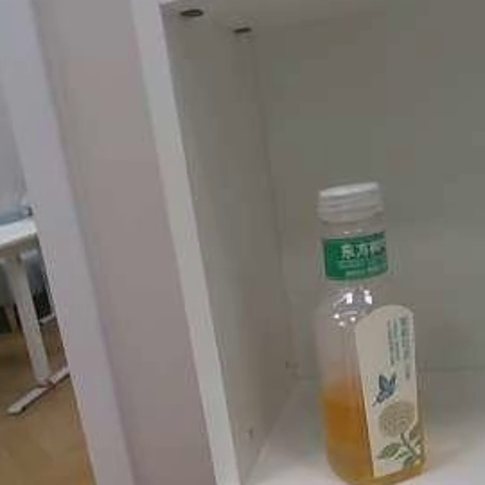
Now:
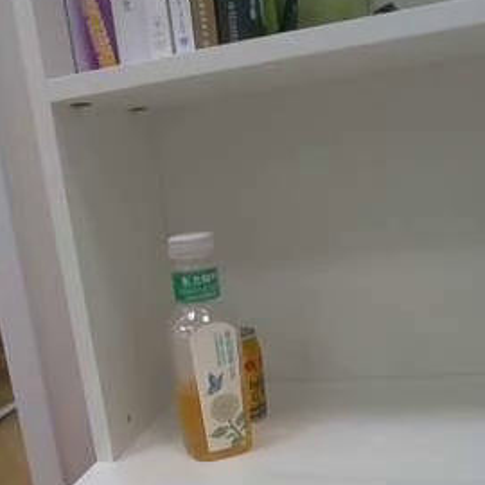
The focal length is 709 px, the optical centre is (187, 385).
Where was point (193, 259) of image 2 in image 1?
[353, 220]
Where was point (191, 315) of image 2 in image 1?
[348, 296]
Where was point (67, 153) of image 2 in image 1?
[180, 79]
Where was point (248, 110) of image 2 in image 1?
[382, 28]
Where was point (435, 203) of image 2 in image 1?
out of view
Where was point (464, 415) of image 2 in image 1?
out of view
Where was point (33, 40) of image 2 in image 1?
out of view
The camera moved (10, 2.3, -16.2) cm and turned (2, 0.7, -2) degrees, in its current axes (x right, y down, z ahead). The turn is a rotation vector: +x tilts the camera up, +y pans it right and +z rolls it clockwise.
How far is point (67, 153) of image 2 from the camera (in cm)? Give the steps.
Match in image 1: (180, 79)
Lens distortion: small
Without the rotation = (180, 79) rotated by (-2, -0.7, 2) degrees = (182, 108)
Disparity in x = 182 - 67 = 115 px
Pixels from centre = 182 - 187 = -5 px
Depth = (focal length * move right - pixels from centre * move ahead) / disparity = (709 * 10 - (-5) * (-16.2)) / 115 = (7090 - 81) / 115 = 7009 / 115 = 60.9 cm
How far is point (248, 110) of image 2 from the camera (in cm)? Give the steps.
Match in image 1: (382, 28)
Lens distortion: small
Without the rotation = (382, 28) rotated by (-2, -0.7, 2) degrees = (381, 66)
Disparity in x = 381 - 248 = 133 px
Pixels from centre = 381 - 187 = 194 px
Depth = (focal length * move right - pixels from centre * move ahead) / disparity = (709 * 10 - 194 * (-16.2)) / 133 = (7090 - (-3142.8)) / 133 = 10232.8 / 133 = 76.9 cm
